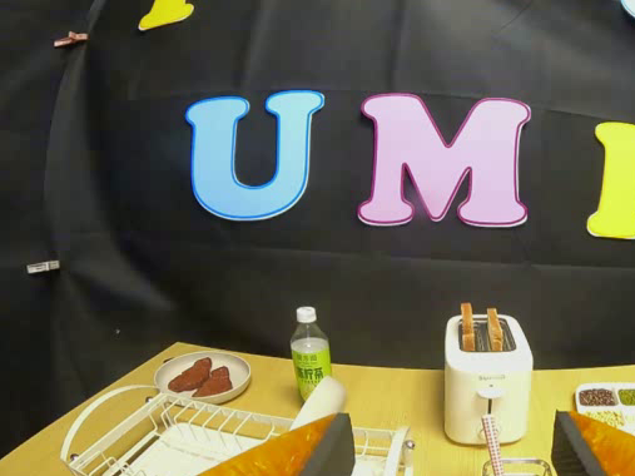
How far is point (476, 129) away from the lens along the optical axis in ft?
2.525

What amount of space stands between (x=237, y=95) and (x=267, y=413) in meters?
0.740

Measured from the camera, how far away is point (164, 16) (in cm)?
91.9

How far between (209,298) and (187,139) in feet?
1.394

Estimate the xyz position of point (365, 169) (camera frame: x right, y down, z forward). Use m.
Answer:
(0.092, -0.159, 0.827)

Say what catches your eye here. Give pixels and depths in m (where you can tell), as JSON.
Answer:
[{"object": "plate", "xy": [320, 403]}, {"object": "dish rack", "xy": [175, 441], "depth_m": 0.543}, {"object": "spoon", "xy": [494, 452], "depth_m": 0.334}]

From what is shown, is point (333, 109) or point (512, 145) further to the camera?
point (333, 109)

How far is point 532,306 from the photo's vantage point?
78.5 centimetres

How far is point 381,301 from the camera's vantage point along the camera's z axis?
2.812 feet

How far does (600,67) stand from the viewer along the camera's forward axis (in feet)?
2.255

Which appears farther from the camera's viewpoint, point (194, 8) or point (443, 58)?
point (194, 8)

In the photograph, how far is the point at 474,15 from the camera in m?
0.744

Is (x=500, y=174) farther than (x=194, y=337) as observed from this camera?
No

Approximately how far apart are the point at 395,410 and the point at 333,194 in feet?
1.617

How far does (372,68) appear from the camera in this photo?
805 millimetres

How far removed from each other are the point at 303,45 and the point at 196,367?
804mm

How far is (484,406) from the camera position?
0.469m

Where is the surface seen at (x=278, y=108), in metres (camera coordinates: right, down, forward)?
(-0.101, -0.316, 0.854)
